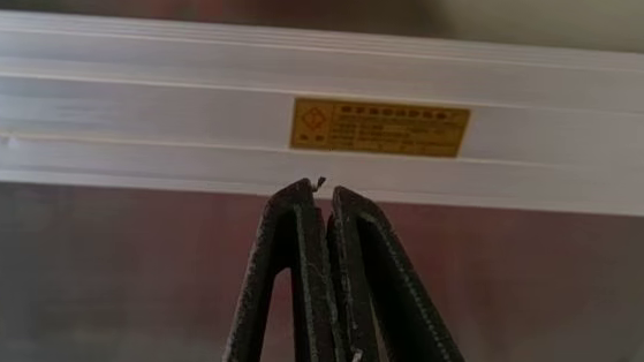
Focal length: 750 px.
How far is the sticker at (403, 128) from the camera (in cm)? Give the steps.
Actual span ≈ 9.2 cm
Endpoints: (292, 122), (465, 132)
Apparent span = √((465 - 292)² + (132 - 122)²) = 173 px
Distance = focal length × actual span / apparent span = 750 × 9.2 / 173 = 39.9 cm
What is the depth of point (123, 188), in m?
0.436
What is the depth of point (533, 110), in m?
0.387
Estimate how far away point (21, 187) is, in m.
0.438
